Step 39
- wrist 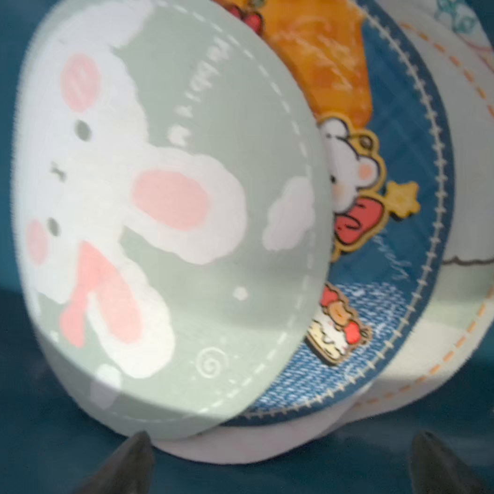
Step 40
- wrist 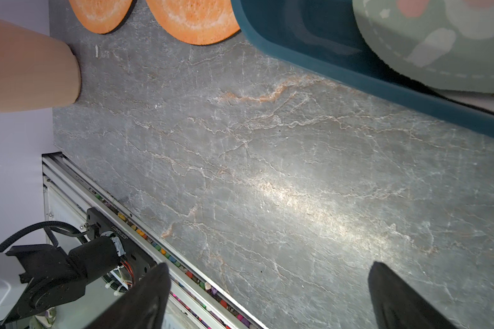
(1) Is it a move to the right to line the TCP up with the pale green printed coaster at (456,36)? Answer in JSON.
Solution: {"answer": true}
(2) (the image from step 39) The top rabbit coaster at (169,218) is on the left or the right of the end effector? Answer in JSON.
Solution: {"answer": "left"}
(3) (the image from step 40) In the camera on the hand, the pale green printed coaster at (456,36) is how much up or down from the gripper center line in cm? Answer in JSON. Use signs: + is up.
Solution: {"up_cm": 9.2}
